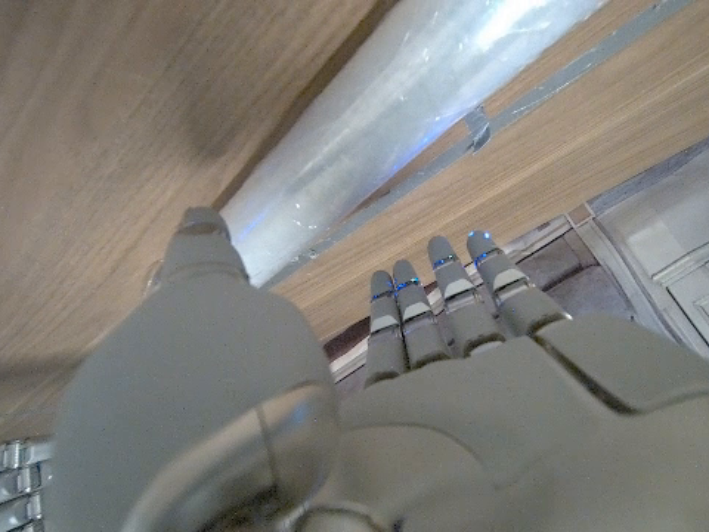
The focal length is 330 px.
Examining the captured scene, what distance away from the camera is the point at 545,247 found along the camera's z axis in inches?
16.58

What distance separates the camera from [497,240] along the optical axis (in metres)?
0.412

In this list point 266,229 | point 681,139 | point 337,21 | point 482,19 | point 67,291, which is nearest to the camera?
point 482,19

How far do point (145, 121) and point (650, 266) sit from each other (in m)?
0.484

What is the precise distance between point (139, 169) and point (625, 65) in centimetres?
28.0

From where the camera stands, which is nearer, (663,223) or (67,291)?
(67,291)

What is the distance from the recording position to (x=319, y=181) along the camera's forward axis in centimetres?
14.7

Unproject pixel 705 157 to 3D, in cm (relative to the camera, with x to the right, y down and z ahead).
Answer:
(39.8, -11.3, 34.2)

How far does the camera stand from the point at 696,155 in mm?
347

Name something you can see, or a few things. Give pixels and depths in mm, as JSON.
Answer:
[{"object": "roll", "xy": [403, 110], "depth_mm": 124}]

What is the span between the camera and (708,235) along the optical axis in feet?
1.093

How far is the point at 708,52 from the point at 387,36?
254 millimetres

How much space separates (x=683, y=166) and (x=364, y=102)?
1.458 feet

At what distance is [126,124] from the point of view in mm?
140

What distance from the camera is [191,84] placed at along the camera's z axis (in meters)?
0.133

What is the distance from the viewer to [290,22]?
123mm

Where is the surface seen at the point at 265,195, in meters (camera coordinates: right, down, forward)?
(-0.041, -0.030, 0.161)

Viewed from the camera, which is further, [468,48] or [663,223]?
[663,223]
